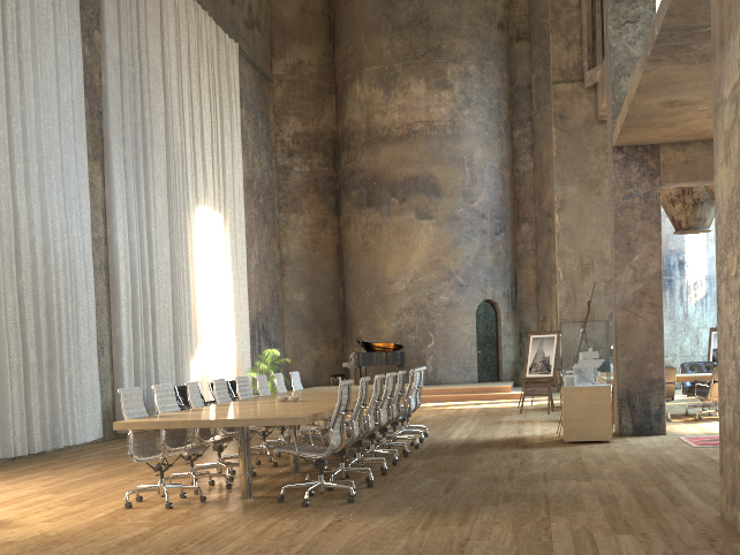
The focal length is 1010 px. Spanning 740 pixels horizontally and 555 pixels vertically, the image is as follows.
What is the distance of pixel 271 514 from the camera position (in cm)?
783

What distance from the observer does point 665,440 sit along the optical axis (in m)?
12.7

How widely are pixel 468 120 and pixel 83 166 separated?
46.7ft

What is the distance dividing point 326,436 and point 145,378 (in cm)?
888

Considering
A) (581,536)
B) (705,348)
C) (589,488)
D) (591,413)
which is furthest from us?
(705,348)

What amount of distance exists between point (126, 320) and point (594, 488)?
410 inches

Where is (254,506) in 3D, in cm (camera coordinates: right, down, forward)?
(-97, 191, 830)

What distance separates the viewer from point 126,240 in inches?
677

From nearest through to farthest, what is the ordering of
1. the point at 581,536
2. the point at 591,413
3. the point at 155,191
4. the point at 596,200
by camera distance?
the point at 581,536, the point at 591,413, the point at 155,191, the point at 596,200

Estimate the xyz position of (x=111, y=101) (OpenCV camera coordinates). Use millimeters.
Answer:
(-4235, -2836, 17116)

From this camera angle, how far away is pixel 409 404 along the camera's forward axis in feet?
44.5

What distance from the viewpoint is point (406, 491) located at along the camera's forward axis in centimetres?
886

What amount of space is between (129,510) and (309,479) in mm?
2191

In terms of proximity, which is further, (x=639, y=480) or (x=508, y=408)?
(x=508, y=408)

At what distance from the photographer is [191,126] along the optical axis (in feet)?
69.5

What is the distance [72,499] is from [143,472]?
205cm

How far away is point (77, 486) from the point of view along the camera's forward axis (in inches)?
400

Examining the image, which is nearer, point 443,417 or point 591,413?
point 591,413

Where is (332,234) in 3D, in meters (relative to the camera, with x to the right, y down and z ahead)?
(-1.08, -1.20, 29.52)

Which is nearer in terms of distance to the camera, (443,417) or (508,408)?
(443,417)

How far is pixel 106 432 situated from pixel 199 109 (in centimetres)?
816

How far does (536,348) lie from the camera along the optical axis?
62.6 ft

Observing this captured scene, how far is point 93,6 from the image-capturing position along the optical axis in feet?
56.3
